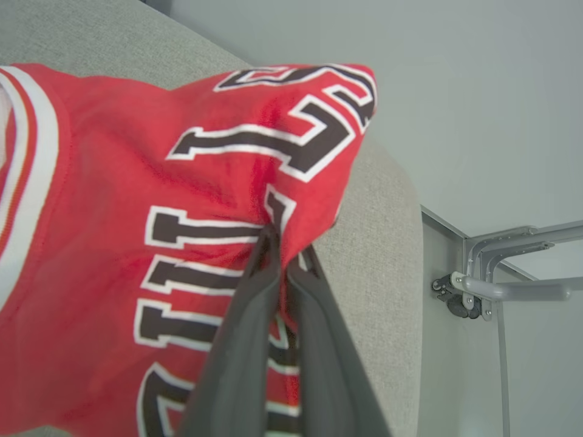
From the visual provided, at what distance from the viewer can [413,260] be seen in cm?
29.8

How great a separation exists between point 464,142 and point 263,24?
44.5 centimetres

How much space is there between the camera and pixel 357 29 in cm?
44.5

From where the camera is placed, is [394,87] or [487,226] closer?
[394,87]

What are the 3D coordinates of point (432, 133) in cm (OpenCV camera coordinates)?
(28.4, -17.2, 59.7)

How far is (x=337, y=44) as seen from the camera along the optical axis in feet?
1.553

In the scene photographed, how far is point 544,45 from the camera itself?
1.330 ft

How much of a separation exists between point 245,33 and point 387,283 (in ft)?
1.516

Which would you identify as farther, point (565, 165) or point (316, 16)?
point (565, 165)

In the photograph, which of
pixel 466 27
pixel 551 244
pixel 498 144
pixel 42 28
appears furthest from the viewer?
pixel 551 244

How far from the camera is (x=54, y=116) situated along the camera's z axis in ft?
0.410

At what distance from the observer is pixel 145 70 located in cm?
21.3

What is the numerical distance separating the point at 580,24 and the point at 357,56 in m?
0.297

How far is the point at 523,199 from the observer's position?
71.2 cm

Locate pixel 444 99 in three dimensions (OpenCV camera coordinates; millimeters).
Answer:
(271, -212, 522)

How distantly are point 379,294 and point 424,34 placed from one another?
399 millimetres

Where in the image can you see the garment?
(81, 213)

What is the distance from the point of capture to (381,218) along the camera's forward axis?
0.294 m
